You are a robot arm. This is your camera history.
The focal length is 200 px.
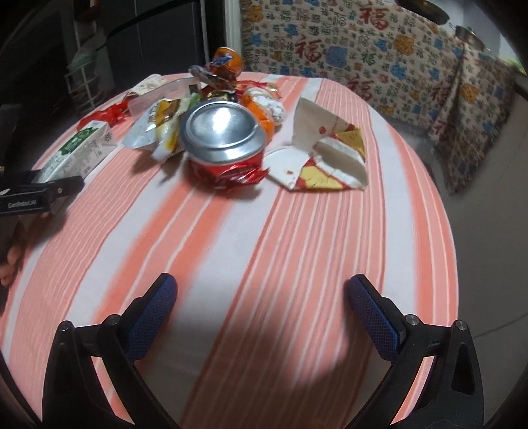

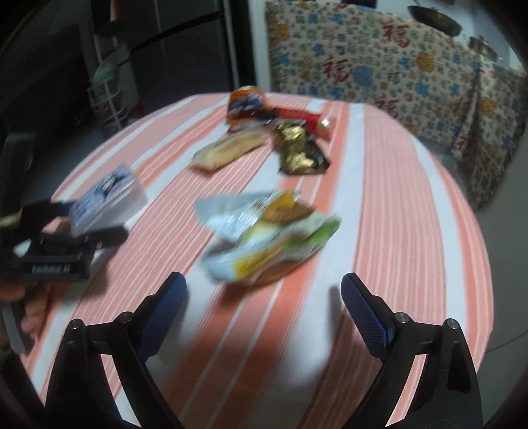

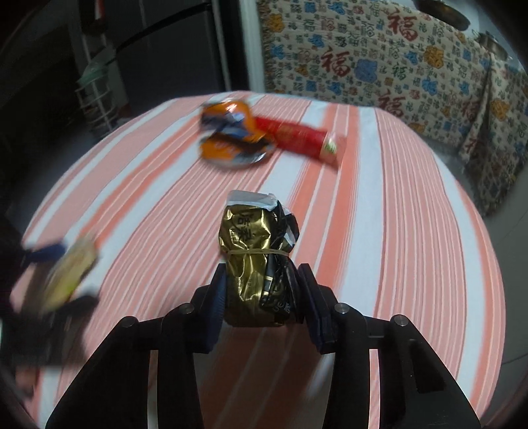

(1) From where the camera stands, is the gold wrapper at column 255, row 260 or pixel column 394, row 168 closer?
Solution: The gold wrapper at column 255, row 260 is nearer the lens.
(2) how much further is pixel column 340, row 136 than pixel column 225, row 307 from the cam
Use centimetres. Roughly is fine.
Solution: Estimated 9 centimeters.
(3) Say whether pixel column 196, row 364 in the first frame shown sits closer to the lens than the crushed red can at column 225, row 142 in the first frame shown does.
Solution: Yes
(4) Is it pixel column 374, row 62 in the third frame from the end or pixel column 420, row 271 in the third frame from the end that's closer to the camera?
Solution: I'd say pixel column 420, row 271 in the third frame from the end.
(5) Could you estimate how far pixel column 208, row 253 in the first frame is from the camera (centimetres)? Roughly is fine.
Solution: Approximately 11 centimeters.
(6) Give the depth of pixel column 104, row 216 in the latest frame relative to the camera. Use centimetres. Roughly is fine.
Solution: It's roughly 16 centimeters from the lens.
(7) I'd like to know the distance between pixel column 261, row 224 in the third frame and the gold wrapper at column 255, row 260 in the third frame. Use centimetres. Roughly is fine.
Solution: It's about 2 centimeters.
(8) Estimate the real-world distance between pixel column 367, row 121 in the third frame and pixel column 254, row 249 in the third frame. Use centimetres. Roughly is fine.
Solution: Around 25 centimeters.
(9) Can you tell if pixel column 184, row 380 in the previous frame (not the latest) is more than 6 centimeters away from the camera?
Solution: Yes
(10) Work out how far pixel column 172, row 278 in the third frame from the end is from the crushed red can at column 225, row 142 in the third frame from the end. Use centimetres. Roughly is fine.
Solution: 8 centimeters or so.
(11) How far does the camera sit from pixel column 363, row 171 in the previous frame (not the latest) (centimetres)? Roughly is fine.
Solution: Around 19 centimeters.
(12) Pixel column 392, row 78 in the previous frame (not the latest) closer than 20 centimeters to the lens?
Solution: No
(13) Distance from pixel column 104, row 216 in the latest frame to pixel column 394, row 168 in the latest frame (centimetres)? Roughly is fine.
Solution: About 30 centimeters.
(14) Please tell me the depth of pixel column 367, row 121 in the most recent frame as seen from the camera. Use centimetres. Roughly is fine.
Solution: About 23 centimeters.
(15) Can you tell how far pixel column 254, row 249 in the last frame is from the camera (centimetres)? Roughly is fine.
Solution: Roughly 10 centimeters from the viewpoint.
